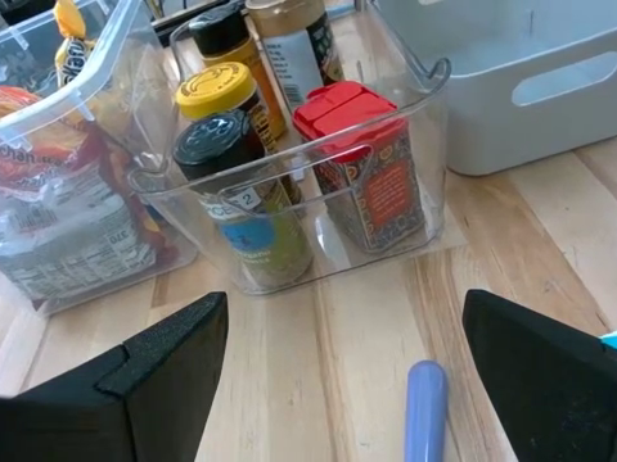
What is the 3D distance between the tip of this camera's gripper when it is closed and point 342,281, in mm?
148

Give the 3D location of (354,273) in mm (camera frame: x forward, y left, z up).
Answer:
(257, -28, -27)

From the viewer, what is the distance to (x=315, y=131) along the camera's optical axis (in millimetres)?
225

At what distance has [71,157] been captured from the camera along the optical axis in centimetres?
23.0

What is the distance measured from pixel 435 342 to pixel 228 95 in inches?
6.93

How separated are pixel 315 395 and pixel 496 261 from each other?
124 millimetres

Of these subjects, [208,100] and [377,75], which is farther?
[377,75]

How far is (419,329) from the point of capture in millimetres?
220

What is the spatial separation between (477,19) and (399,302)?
28.6cm

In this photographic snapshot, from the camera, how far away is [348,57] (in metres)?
0.433

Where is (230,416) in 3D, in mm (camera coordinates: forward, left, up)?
(221, 42, -100)

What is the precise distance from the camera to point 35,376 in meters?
0.283

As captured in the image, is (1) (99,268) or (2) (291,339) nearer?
(2) (291,339)

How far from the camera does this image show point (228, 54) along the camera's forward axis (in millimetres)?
323

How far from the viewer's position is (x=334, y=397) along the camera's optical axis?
0.211 meters

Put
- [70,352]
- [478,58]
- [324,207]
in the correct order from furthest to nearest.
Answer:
1. [478,58]
2. [70,352]
3. [324,207]

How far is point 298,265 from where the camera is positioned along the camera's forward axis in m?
0.248

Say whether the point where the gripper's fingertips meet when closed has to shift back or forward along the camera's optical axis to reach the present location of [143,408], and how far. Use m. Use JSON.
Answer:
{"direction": "back", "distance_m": 0.044}

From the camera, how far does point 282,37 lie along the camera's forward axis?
307 mm

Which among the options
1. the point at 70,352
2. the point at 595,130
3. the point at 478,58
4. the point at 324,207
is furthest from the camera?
the point at 478,58

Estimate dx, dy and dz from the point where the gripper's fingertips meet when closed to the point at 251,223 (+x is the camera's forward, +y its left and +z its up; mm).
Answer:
(105, 39, 24)

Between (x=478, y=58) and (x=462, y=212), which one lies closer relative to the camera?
(x=462, y=212)

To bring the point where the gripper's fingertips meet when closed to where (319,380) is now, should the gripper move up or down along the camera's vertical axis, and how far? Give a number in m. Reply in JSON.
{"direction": "down", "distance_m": 0.059}

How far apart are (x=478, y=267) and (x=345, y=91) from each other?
4.90 inches

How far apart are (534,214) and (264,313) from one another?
6.78 inches

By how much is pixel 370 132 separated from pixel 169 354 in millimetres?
140

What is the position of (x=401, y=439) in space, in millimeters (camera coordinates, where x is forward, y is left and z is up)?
(188, -43, -96)
